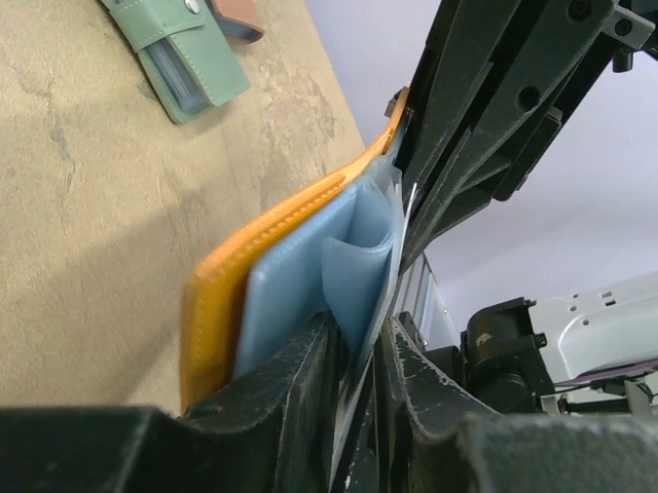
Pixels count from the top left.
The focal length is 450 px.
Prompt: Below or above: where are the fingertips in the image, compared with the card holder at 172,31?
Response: below

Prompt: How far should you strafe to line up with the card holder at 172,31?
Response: left: 10.3 centimeters

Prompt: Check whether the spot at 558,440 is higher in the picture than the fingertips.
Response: no

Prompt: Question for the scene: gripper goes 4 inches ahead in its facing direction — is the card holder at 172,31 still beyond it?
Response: yes

